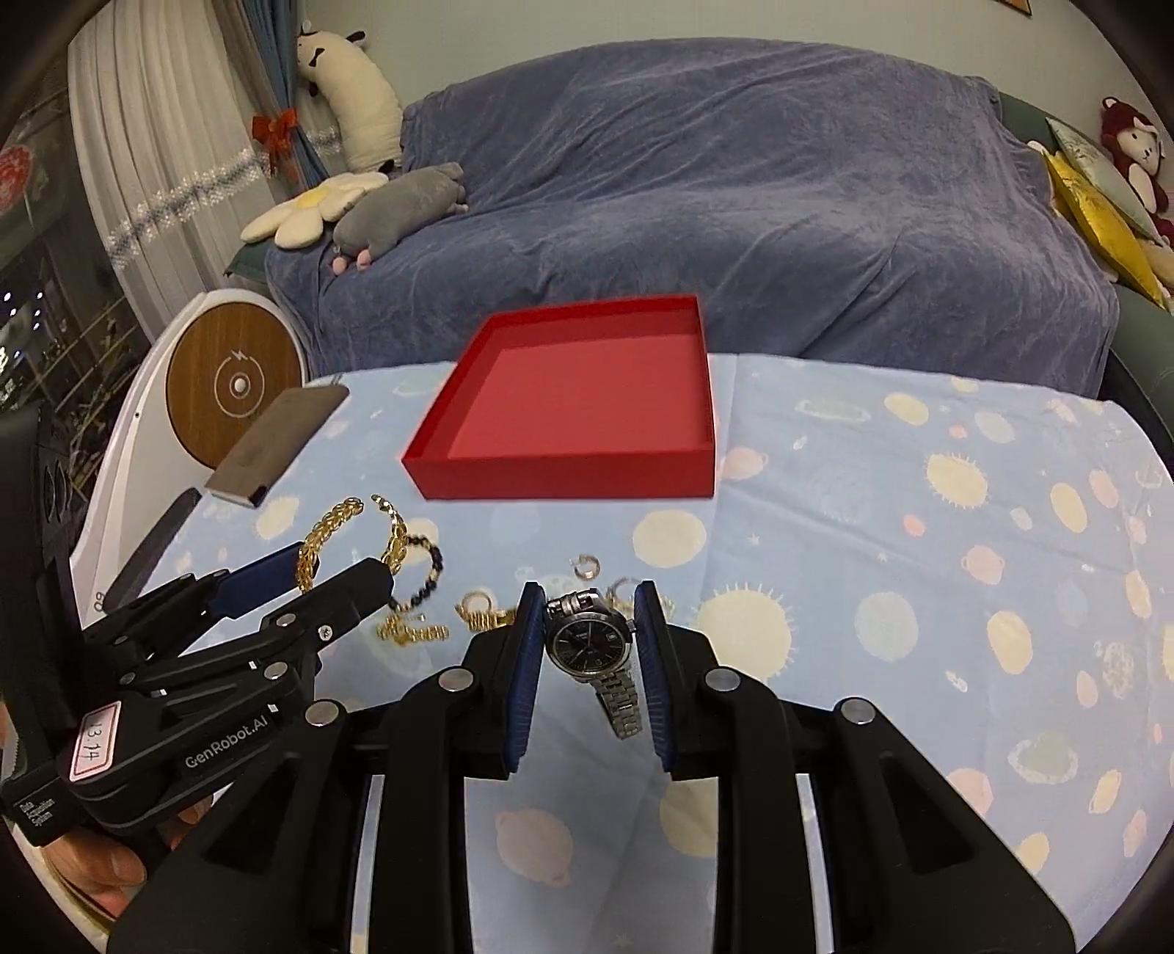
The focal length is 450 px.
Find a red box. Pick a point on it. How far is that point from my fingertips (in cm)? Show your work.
Where the fingertips would meet: at (590, 601), depth ~ 12.9 cm
Red box: at (564, 402), depth ~ 43.1 cm
Ahead = object depth - fingertip depth = 43.1 - 12.9 = 30.2 cm
Right of the fingertips ~ -2.3 cm
Down from the fingertips ~ -10.8 cm
Total distance = sqrt(ahead**2 + right**2 + down**2) = sqrt(30.2**2 + (-2.3)**2 + (-10.8)**2) = 32.2 cm
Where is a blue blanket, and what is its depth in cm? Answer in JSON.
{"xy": [841, 203], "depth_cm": 74.4}
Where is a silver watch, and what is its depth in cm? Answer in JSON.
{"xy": [588, 637], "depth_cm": 11.3}
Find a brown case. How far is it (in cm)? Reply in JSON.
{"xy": [263, 455], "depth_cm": 46.3}
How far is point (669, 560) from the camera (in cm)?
29.2
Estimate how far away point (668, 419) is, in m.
0.387
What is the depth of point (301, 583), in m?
0.173
